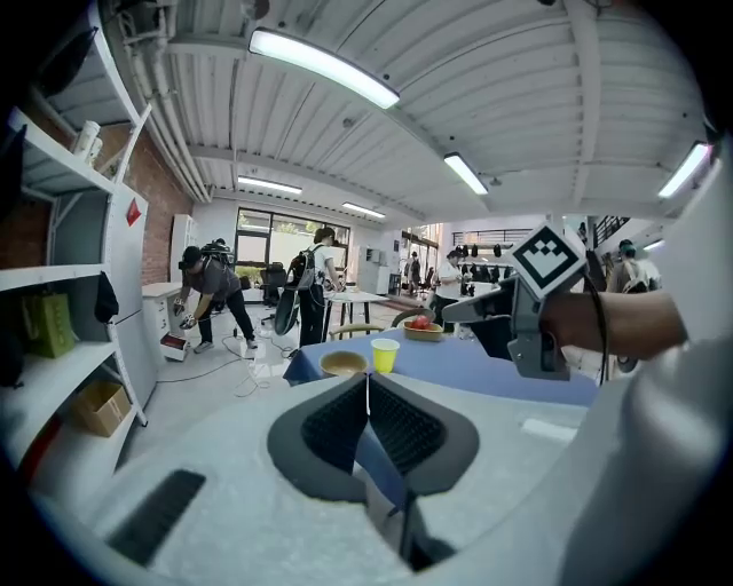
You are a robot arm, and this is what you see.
> How far into the scene is the bowl seen at (343, 365), counting from the camera?
A: 0.4 meters
B: 2.0 meters
C: 4.3 meters
D: 0.9 meters
A
> Is the distance from the camera to pixel (436, 240) smaller than the distance from the camera to pixel (386, 181)?
A: No
B: Yes
A
> I want to know how far the bowl seen at (343, 365) is from pixel (386, 181).
A: 3.7 meters
B: 6.4 meters
C: 11.3 meters
D: 2.1 meters
A
> please estimate depth for pixel (487, 260)
A: 1.4 meters
B: 3.2 meters
C: 2.1 meters
B
